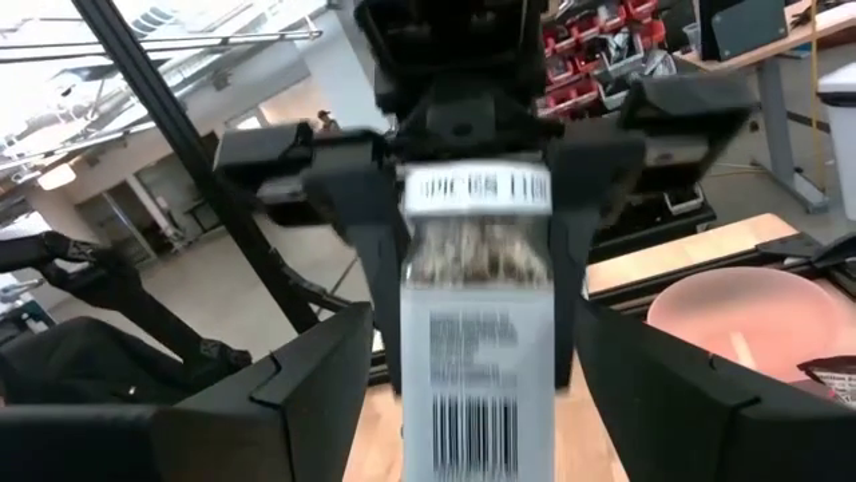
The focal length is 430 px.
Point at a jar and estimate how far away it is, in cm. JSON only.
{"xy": [476, 273], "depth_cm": 11.4}
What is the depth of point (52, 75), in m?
4.027
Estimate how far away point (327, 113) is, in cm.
501.8
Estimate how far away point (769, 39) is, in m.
1.723
